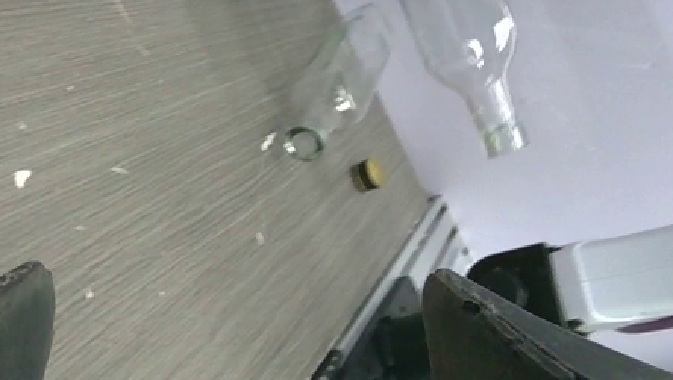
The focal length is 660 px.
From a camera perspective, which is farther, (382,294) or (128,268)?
(382,294)

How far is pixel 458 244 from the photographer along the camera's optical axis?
0.81m

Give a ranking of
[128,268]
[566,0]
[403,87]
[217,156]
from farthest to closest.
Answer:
[403,87], [566,0], [217,156], [128,268]

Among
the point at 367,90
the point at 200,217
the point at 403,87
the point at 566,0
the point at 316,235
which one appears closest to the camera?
the point at 200,217

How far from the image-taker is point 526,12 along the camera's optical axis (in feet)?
2.37

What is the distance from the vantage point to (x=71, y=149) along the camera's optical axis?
1.050 feet

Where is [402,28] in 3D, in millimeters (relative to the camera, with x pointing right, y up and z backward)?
(70, 180, -748)

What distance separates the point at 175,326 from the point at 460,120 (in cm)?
51.0

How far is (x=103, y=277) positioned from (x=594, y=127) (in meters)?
0.59

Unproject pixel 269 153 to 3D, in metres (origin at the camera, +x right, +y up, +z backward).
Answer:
(-0.052, 0.027, -0.494)

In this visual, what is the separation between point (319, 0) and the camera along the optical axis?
0.70m

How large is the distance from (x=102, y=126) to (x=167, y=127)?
5.6 cm

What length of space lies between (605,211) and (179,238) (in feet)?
1.80

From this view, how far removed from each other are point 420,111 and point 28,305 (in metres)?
0.67

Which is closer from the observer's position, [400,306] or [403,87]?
[400,306]

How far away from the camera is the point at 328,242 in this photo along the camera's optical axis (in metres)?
0.53

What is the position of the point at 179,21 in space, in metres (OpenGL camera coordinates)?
(-0.110, 0.118, -0.450)

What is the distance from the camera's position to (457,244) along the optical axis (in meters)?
0.80

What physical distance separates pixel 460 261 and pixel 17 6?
1.934 feet

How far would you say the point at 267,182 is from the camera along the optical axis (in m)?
0.47

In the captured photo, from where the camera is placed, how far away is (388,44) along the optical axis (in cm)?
65.6

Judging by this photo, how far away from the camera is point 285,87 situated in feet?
1.83
